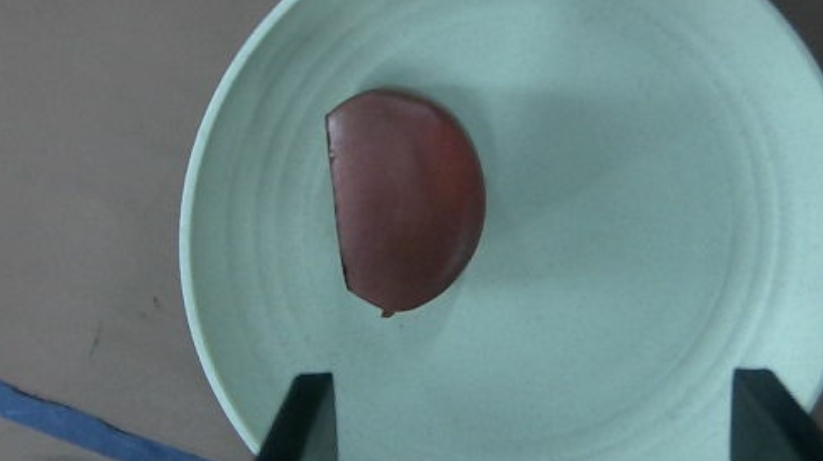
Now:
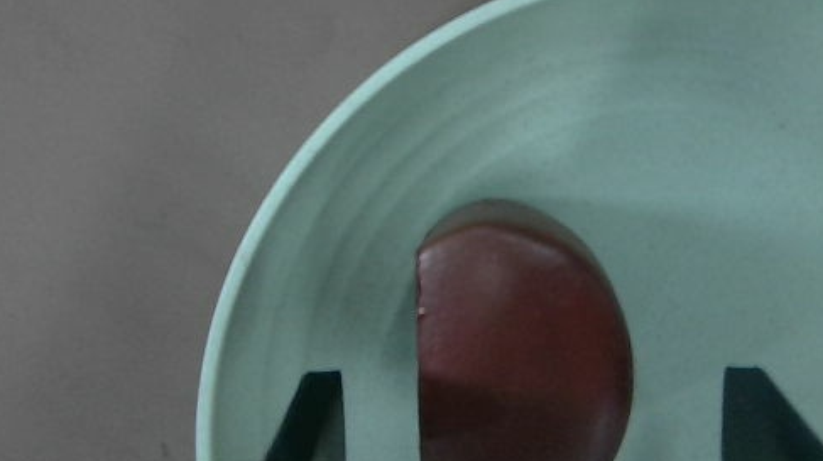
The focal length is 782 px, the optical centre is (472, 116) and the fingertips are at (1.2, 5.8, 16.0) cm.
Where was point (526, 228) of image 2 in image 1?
[403, 95]
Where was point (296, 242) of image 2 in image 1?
[242, 126]
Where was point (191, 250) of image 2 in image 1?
[165, 148]
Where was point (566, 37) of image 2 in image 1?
out of view
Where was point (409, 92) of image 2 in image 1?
[315, 10]
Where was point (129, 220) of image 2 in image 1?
[114, 130]
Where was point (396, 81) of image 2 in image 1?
[302, 0]
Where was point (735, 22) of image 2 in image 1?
out of view
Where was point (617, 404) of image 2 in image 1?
[477, 211]
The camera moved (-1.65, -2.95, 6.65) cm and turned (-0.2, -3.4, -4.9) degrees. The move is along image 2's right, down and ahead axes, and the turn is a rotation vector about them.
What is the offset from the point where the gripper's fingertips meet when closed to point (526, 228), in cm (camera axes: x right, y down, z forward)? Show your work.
Match in image 1: (403, 95)
Lens distortion: small
Corrected for the turn = (403, 95) rotated by (0.2, 3.4, 4.9) degrees = (452, 89)
Parallax in y = 89 - 228 = -139 px
Pixels from centre = 89 - 116 = -27 px
Depth = (focal length * move down - pixels from centre * move ahead) / parallax = (782 * (-2.95) - (-27) * 6.65) / (-139) = (-2306.9 - (-179.55)) / (-139) = -2127.35 / (-139) = 15.3 cm
Right of the camera = (x - centre x) * depth / focal length = (526 - 472) * 15.3 / 782 = 1.1 cm
Down from the camera = (y - centre y) * depth / focal length = (228 - 116) * 15.3 / 782 = 2.2 cm
Offset = (right, down, depth) - fingertips = (1.1, 2.2, 15.3) - (1.2, 5.8, 16.0) = (-0.1, -3.6, -0.7) cm
Would closing now pinch that exact spot? no
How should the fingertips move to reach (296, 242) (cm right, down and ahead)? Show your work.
Match in image 1: (242, 126)
Lens distortion: small
Corrected for the turn = (242, 126) rotated by (0.2, 3.4, 4.9) degrees = (292, 106)
Parallax in y = 106 - 242 = -136 px
Pixels from centre = 106 - 116 = -10 px
Depth = (focal length * move down - pixels from centre * move ahead) / parallax = (782 * (-2.95) - (-10) * 6.65) / (-136) = (-2306.9 - (-66.5)) / (-136) = -2240.4 / (-136) = 16.5 cm
Right of the camera = (x - centre x) * depth / focal length = (296 - 472) * 16.5 / 782 = -3.7 cm
Down from the camera = (y - centre y) * depth / focal length = (242 - 116) * 16.5 / 782 = 2.7 cm
Offset = (right, down, depth) - fingertips = (-3.7, 2.7, 16.5) - (1.2, 5.8, 16.0) = (-4.9, -3.1, 0.5) cm
Would closing now pinch that exact spot? no
